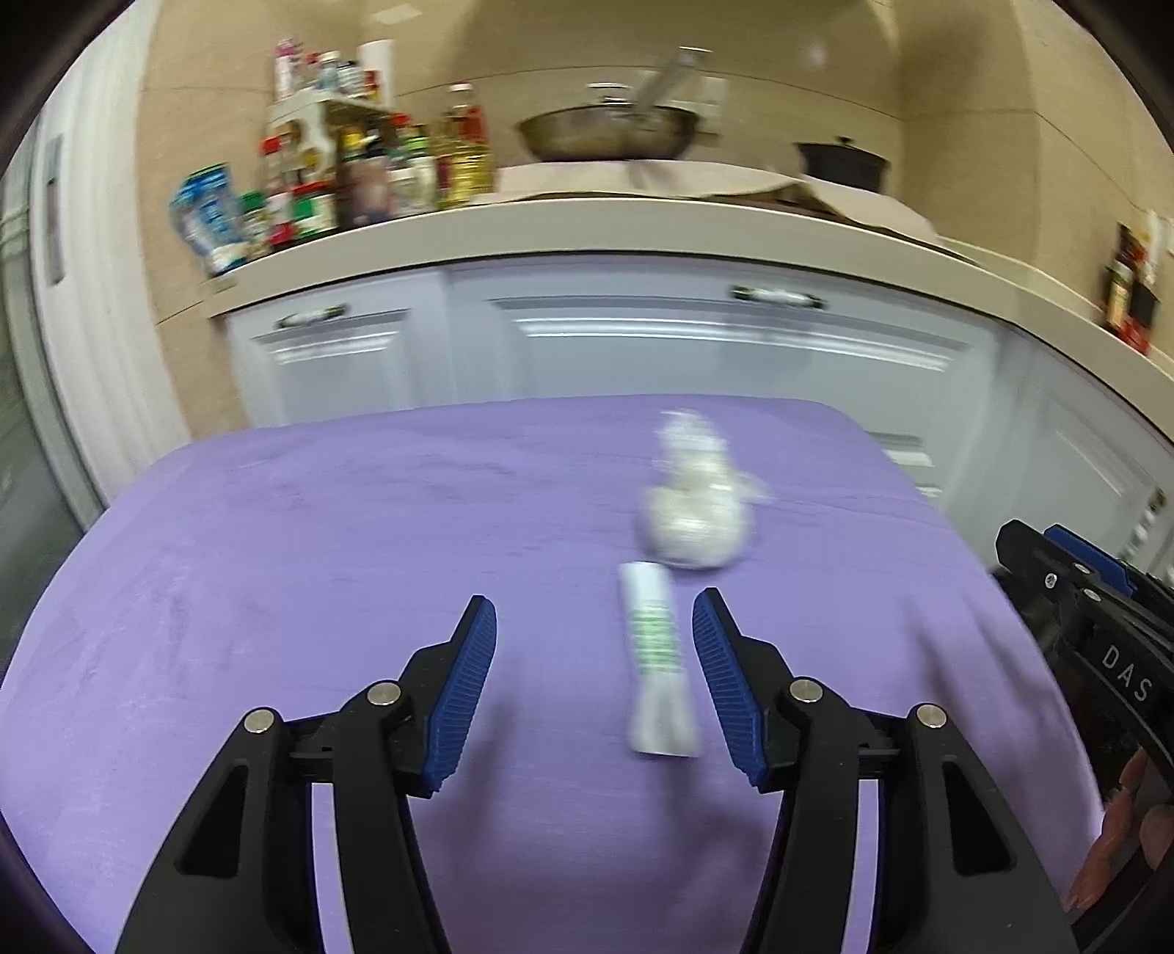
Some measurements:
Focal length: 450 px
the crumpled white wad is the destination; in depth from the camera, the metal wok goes closer
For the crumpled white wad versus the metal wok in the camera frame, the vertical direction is down.
